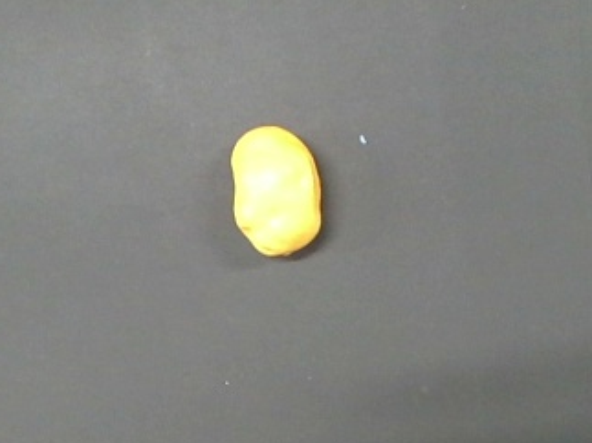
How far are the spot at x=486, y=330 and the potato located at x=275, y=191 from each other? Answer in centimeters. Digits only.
20.2
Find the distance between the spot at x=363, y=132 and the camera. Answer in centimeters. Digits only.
56.0
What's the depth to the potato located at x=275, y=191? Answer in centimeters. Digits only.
52.0
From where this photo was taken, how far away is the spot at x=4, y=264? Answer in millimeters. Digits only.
578
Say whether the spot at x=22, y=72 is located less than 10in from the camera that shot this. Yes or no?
No.
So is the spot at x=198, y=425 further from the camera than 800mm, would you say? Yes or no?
No.
